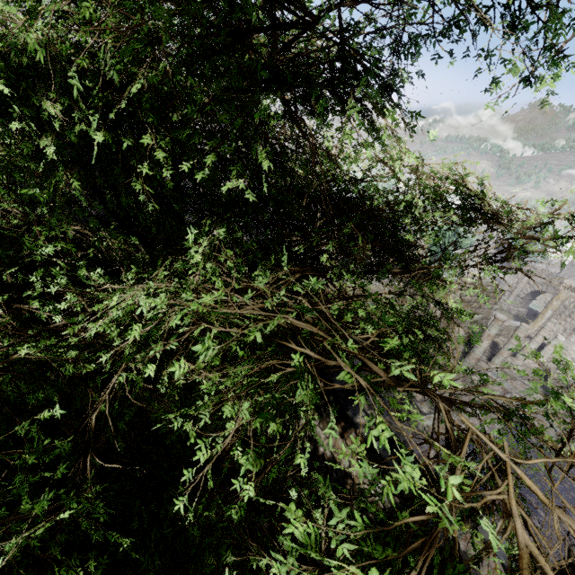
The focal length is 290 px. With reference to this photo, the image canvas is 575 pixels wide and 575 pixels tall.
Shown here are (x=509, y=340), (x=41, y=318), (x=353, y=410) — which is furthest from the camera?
(x=509, y=340)

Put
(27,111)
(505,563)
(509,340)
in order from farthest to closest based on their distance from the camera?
(509,340) → (505,563) → (27,111)

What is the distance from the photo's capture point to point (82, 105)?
2307 mm

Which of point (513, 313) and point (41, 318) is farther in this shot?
point (513, 313)

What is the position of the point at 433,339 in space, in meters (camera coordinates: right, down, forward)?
(1.51, 0.53, 2.97)

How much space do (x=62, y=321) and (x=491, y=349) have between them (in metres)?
25.1

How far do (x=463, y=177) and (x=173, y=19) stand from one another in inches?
157

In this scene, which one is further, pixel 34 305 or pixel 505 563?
pixel 505 563

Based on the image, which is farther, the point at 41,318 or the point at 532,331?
the point at 532,331

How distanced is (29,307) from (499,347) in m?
26.6

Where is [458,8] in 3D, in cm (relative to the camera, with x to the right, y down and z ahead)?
(97, -157, 162)

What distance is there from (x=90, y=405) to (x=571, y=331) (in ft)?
111

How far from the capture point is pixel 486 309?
1944cm

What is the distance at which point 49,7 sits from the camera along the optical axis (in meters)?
1.49

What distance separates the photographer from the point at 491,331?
50.3 feet

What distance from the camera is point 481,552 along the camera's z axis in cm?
111

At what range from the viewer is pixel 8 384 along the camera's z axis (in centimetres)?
246

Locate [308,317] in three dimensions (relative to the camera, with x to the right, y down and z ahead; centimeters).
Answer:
(20, 29, 277)

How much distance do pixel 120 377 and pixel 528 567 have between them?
316cm

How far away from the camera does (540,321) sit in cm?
2511

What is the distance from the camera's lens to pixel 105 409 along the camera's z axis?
2.71m

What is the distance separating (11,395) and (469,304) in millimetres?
20860

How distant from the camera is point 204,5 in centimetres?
143
